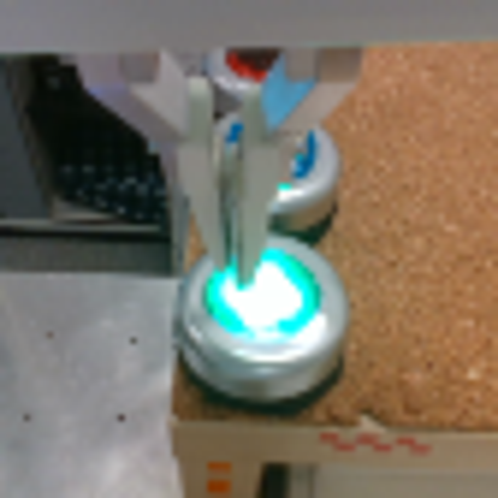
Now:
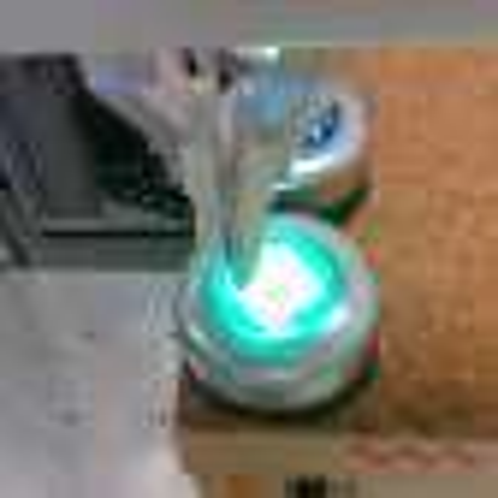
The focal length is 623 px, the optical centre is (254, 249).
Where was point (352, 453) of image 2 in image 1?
[321, 440]
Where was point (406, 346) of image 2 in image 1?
[366, 351]
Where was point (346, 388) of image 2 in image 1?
[318, 385]
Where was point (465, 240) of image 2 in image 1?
[416, 261]
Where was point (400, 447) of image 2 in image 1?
[360, 436]
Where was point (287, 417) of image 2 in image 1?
[268, 408]
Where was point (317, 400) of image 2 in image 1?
[294, 393]
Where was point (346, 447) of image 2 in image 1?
[317, 435]
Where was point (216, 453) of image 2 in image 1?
[203, 439]
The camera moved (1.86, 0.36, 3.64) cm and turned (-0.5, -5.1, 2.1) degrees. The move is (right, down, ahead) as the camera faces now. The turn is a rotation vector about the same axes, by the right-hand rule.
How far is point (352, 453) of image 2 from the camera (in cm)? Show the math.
Same point in image 1: (321, 440)
Lens distortion: small
Corrected for the turn = (321, 440) rotated by (0.5, 5.1, -2.1) degrees = (385, 433)
Shift in x = 385 − 352 = 33 px
Pixels from centre = 385 − 254 = 131 px
Depth = (focal length × move right − pixels from centre × move ahead) ÷ shift = (623 × 1.86 − 131 × 3.64) ÷ 33 = (1158.78 − 476.84) ÷ 33 = 681.94 ÷ 33 = 20.7 cm
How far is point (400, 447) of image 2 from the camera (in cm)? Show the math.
Same point in image 1: (360, 436)
Lens distortion: small
Corrected for the turn = (360, 436) rotated by (0.5, 5.1, -2.1) degrees = (425, 429)
Shift in x = 425 − 400 = 25 px
Pixels from centre = 425 − 254 = 171 px
Depth = (focal length × move right − pixels from centre × move ahead) ÷ shift = (623 × 1.86 − 171 × 3.64) ÷ 25 = (1158.78 − 622.44) ÷ 25 = 536.34 ÷ 25 = 21.5 cm
